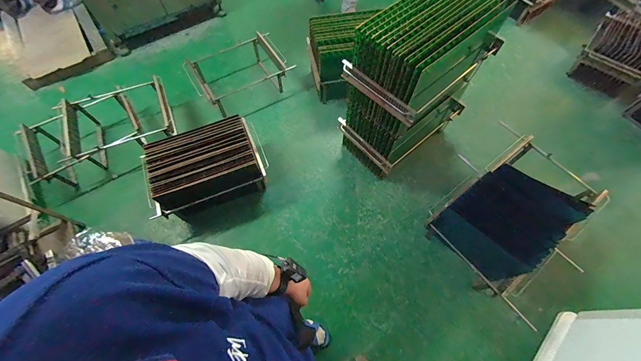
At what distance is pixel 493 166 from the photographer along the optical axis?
145.2 cm

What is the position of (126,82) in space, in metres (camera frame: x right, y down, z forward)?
(-1.605, -0.814, 2.287)

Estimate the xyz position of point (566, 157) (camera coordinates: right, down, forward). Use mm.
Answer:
(1738, -162, 1949)

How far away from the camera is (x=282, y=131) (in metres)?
1.80

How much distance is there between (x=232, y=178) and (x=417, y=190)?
3.542ft

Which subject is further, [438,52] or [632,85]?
[632,85]

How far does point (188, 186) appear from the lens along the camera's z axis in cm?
136.5

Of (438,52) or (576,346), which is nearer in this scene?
(438,52)

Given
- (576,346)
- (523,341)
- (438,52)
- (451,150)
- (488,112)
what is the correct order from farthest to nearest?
(488,112) → (451,150) → (523,341) → (576,346) → (438,52)

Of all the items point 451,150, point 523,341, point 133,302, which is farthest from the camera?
point 451,150

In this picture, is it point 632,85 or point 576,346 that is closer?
point 576,346

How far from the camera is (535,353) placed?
1294 millimetres

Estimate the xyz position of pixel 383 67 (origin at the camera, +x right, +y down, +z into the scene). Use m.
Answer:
(0.248, -0.448, 1.093)

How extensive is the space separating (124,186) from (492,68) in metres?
2.85

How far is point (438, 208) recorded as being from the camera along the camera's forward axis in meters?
1.42

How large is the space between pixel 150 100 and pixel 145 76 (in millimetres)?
564

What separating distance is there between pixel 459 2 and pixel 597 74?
1.71 meters

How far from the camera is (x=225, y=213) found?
1.55 meters

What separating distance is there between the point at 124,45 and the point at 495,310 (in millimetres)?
3079

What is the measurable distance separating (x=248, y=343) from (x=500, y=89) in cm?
257.4

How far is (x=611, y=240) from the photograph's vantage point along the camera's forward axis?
1.62 m

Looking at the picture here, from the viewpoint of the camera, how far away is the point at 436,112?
160.3 centimetres

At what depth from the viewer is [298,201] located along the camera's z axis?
1.62 meters
